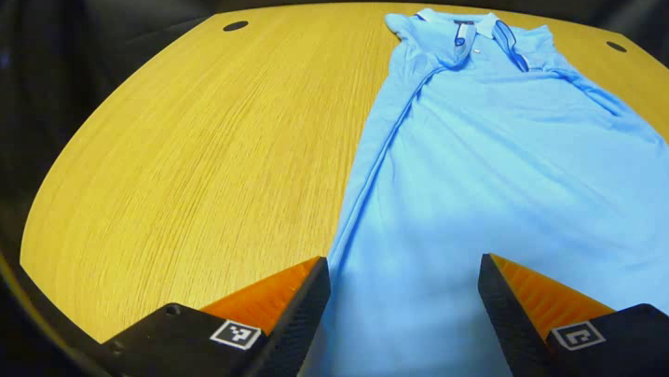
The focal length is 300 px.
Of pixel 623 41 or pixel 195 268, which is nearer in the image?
pixel 195 268

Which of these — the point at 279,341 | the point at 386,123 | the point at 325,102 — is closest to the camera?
the point at 279,341

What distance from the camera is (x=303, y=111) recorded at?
304 millimetres

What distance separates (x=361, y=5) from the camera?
20.53 inches

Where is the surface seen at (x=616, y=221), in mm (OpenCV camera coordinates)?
(226, 46, 164)

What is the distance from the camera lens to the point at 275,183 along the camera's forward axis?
0.250 m

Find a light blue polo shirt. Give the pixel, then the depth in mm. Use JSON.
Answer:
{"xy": [502, 192], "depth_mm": 208}

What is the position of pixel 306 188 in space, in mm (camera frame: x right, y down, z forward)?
(-23, 1, 242)

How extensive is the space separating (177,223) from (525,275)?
0.840 feet

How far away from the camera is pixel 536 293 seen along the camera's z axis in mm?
97

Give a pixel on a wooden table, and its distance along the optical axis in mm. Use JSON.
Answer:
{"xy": [204, 155], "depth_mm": 283}

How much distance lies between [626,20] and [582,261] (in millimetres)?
800

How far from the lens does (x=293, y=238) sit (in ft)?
0.713

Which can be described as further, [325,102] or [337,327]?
[325,102]

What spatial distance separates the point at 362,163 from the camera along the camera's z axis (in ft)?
0.815

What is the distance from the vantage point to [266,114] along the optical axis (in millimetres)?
310

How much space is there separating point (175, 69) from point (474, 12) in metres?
0.603

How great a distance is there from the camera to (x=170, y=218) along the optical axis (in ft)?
0.788

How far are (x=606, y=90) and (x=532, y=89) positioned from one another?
0.382 ft
